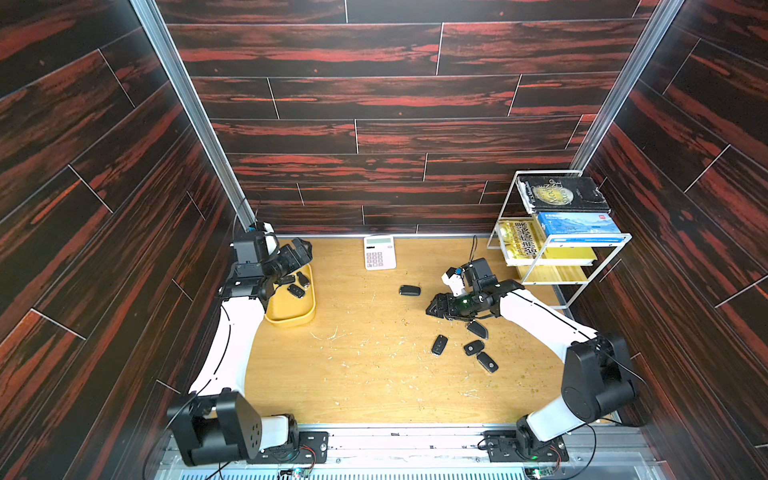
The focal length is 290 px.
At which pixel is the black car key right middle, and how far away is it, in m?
(471, 348), 0.911 m
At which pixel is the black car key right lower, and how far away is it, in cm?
(492, 367), 87.7 cm
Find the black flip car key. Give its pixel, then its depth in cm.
(293, 290), 104.4 cm
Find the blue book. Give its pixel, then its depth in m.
(559, 227), 0.770 m
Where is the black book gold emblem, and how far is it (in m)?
(540, 194), 0.854 m
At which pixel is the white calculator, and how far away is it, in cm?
(379, 250), 116.1 cm
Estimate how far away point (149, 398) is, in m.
0.70
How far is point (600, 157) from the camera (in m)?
0.91
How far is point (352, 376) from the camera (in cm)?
87.5
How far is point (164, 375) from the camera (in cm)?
74.6
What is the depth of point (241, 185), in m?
1.07
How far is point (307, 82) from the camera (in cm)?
79.2
